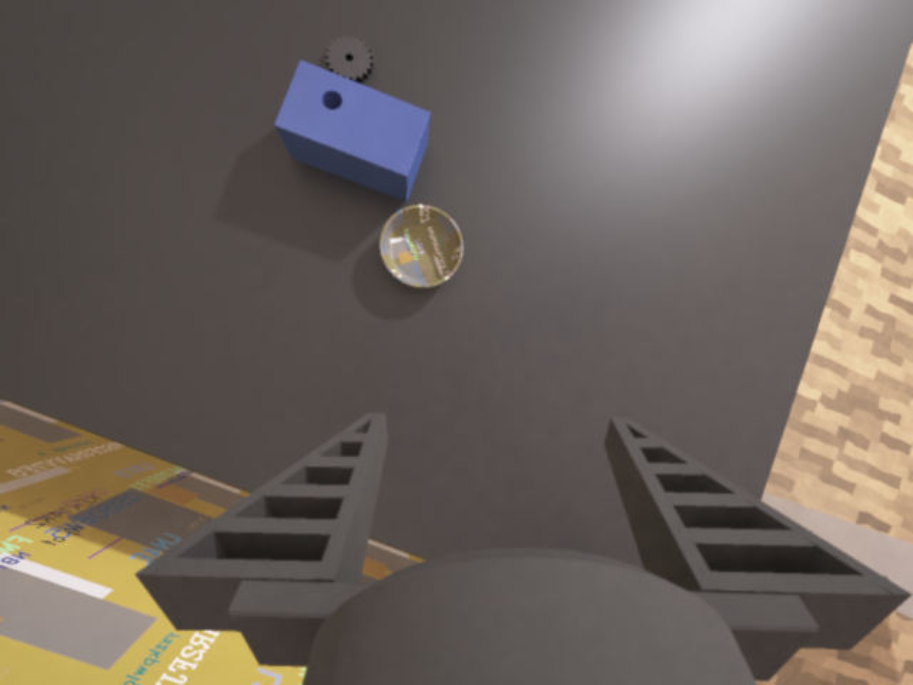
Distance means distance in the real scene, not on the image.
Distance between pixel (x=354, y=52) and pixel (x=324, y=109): 0.095 metres
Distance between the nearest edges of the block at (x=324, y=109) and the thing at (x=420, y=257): 0.013 metres
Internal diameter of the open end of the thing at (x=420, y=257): 0.069 metres
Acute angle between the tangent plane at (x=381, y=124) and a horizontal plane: 0 degrees
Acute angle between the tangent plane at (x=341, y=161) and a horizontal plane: 90 degrees
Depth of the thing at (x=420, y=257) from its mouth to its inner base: 0.019 metres
